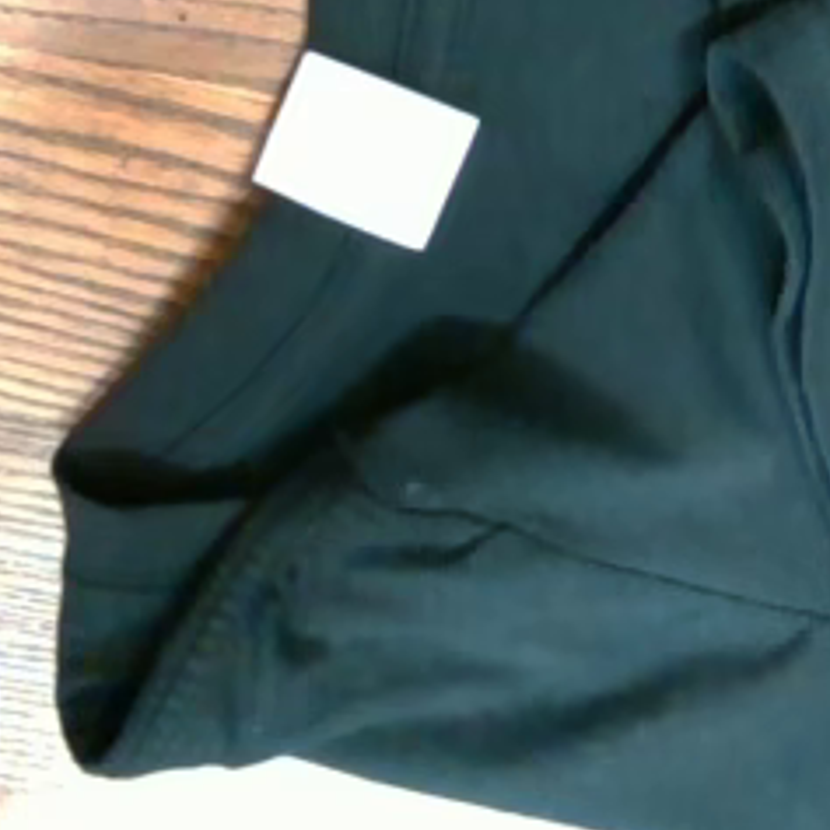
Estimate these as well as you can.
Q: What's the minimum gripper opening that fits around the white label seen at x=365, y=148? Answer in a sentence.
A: The white label seen at x=365, y=148 measures 3.5 cm across.
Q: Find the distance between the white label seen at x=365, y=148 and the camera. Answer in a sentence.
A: The distance from the camera to the white label seen at x=365, y=148 comes out to 21.7 cm.
